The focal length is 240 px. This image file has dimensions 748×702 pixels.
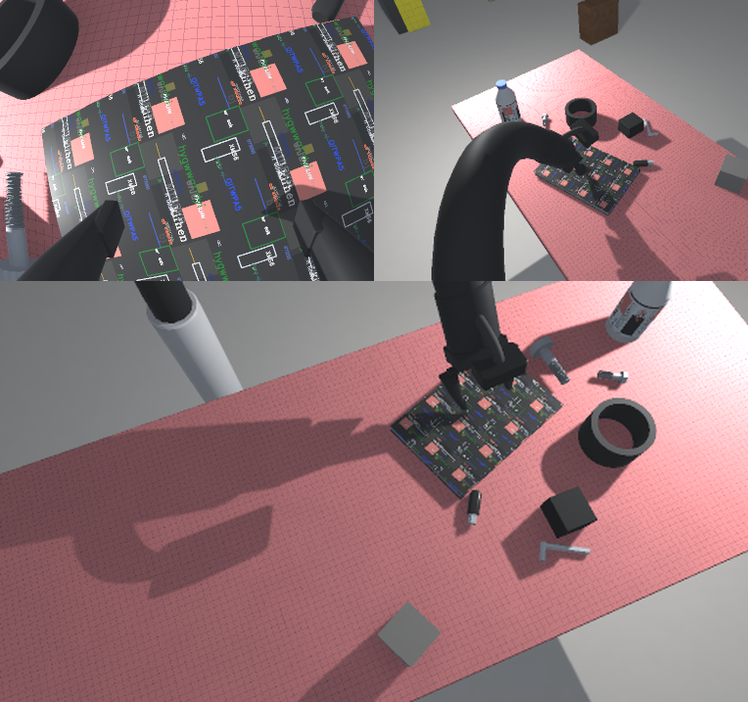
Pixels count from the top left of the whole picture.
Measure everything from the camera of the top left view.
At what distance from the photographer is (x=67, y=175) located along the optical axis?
14.1cm

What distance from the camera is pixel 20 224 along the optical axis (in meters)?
0.138

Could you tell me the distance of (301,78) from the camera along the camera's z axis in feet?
0.396

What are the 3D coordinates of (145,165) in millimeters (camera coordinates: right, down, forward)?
(-23, 13, 130)

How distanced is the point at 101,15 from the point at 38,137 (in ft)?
0.366

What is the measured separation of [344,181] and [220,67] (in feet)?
0.301

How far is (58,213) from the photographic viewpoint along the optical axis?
0.452 feet

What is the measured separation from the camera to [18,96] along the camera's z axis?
17.1cm

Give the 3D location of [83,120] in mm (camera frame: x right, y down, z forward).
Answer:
(-66, -12, 144)

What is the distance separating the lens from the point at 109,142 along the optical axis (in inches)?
5.41

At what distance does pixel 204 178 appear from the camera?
0.402ft

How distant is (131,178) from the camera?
13.1 centimetres

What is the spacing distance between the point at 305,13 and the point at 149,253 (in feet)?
0.607

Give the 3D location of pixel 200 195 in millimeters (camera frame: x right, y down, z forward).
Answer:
(7, 28, 121)

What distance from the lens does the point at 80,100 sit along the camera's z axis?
16.5 centimetres

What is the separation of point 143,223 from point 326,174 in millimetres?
100
